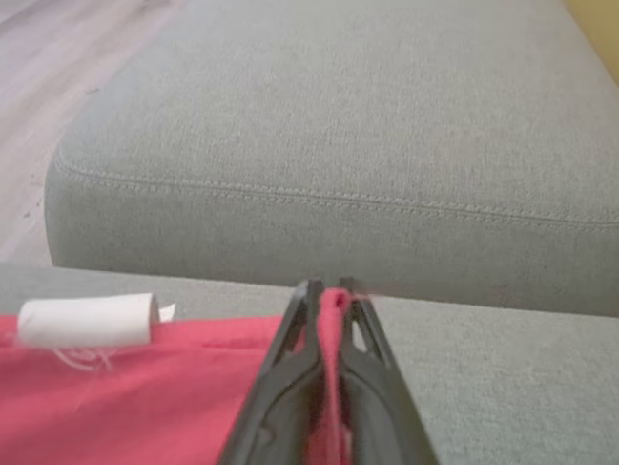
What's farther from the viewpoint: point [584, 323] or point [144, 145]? Of point [584, 323] and point [144, 145], the more distant from the viewpoint is point [144, 145].
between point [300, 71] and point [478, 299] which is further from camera Comparing how far point [300, 71] and point [478, 299] are from the camera, the farther is point [300, 71].
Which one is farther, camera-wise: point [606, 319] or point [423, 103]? Given point [606, 319] and point [423, 103], the farther one from the lens is point [423, 103].
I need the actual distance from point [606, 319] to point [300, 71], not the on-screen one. Point [606, 319] and point [300, 71] sit about 33 centimetres from each other.
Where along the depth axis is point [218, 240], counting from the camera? Along the camera's viewing axis, point [218, 240] is 38 centimetres out.
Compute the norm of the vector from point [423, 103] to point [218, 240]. Point [218, 240] lies at a distance from point [423, 103] of about 21 centimetres.
